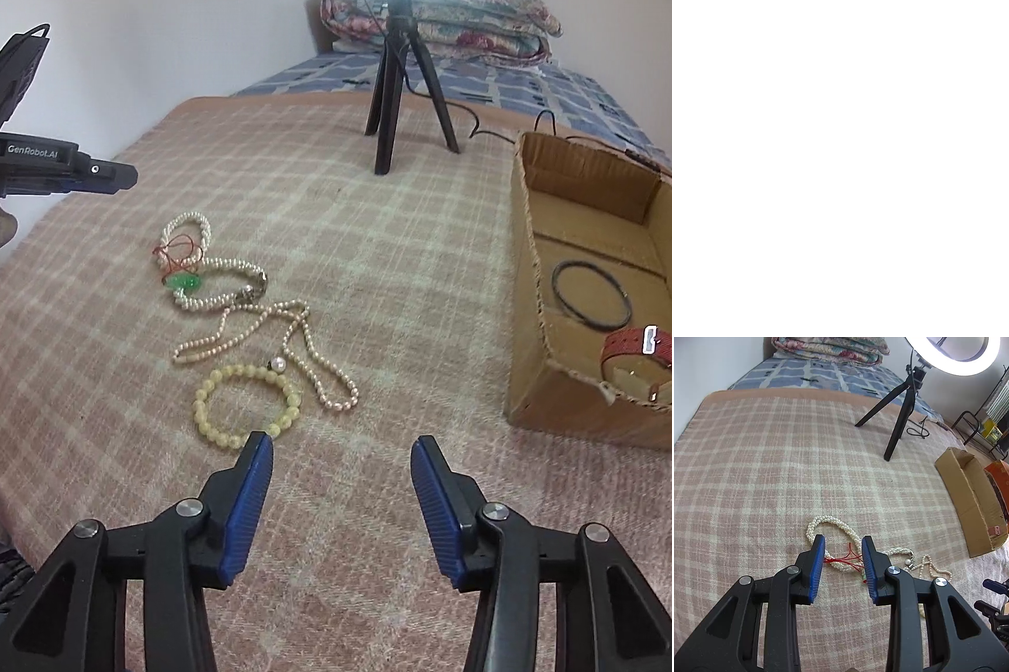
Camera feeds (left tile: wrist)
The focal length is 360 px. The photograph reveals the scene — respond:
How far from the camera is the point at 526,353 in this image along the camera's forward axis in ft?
0.51

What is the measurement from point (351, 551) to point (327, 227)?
0.776ft

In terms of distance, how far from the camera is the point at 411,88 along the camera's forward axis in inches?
23.23

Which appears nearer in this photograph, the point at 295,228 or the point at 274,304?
the point at 274,304

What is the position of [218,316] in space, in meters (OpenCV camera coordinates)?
(-0.082, -0.014, 0.243)

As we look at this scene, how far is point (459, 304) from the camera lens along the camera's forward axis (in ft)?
0.74

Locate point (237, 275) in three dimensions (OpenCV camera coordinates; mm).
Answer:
(-75, -46, 266)

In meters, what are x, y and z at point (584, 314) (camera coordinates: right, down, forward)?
(0.167, -0.016, 0.200)

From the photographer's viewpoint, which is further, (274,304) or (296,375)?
(274,304)

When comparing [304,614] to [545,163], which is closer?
[304,614]

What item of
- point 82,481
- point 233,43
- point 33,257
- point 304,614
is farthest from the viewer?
point 233,43

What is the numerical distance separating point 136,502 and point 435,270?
248mm

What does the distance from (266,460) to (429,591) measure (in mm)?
108

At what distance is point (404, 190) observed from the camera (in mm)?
316

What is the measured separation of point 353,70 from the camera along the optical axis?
72.6 cm

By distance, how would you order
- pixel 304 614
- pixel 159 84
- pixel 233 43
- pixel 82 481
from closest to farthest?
pixel 304 614 < pixel 82 481 < pixel 159 84 < pixel 233 43

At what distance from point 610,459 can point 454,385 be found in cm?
10.8

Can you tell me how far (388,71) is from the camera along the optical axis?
11.39 inches

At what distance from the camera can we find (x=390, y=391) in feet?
0.65

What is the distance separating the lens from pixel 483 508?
0.07 m

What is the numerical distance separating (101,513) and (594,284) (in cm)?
37.4

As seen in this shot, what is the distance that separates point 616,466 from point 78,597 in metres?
0.24

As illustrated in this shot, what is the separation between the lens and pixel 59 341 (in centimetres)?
25.4
